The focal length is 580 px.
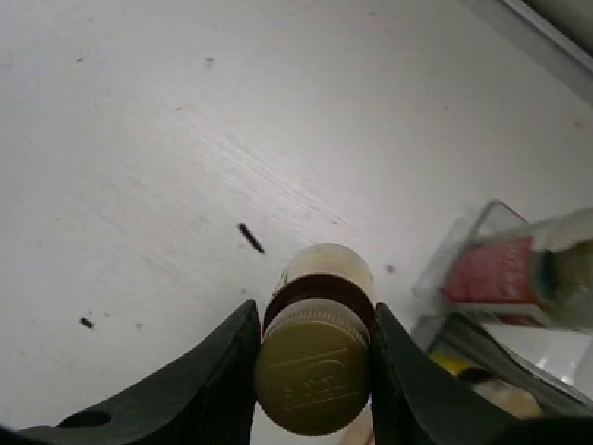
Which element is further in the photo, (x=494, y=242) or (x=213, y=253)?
(x=213, y=253)

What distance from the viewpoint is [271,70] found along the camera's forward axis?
44.6 centimetres

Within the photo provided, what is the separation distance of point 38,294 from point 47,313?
0.014 m

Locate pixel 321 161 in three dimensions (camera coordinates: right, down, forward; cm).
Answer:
(2.0, -4.6, 44.2)

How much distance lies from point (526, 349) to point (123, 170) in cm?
33.8

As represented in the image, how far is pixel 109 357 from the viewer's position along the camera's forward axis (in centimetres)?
40.6

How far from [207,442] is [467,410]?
3.9 cm

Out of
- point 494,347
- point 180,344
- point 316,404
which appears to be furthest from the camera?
point 180,344

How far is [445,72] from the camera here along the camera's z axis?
1.518 ft

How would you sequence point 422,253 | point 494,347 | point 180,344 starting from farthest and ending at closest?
point 422,253 > point 180,344 > point 494,347

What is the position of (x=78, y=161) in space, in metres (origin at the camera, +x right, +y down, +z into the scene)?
(-0.154, -0.043, 0.421)

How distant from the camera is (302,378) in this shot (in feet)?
0.416

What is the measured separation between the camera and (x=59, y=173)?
0.419 metres

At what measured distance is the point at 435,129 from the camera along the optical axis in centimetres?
45.6

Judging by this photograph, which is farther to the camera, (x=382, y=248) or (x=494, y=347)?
(x=382, y=248)

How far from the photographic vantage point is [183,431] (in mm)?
68

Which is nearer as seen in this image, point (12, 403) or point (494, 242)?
point (494, 242)

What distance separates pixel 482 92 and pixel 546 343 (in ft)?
0.691

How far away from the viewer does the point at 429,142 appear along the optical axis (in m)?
0.454

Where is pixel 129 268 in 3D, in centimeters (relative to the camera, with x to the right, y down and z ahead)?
(-11.8, 3.3, 41.6)

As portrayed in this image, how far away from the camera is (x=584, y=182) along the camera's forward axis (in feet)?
1.528

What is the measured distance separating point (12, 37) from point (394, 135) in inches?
11.28

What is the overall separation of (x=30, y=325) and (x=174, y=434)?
0.380 m
